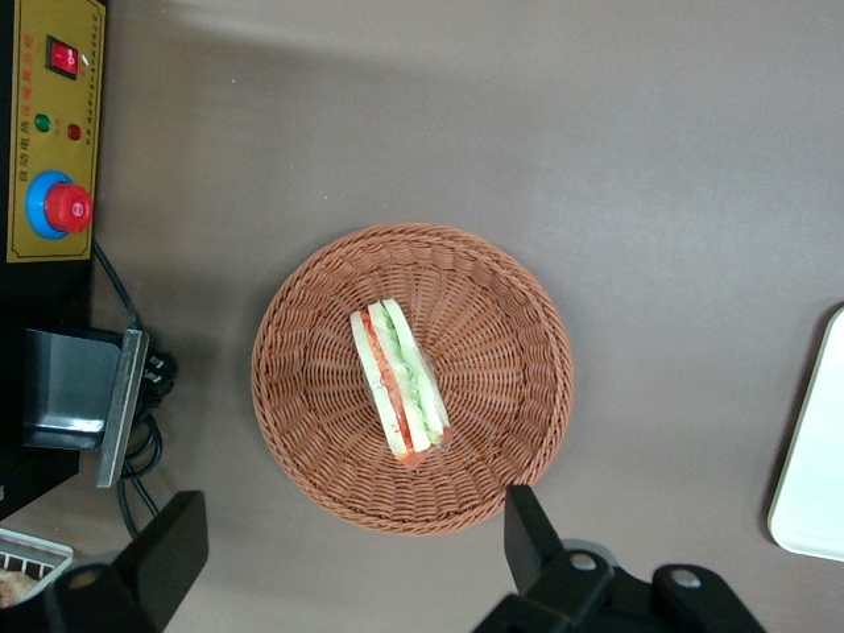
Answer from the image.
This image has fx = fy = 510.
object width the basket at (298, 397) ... 0.29 m
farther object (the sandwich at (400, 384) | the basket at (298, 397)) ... The basket
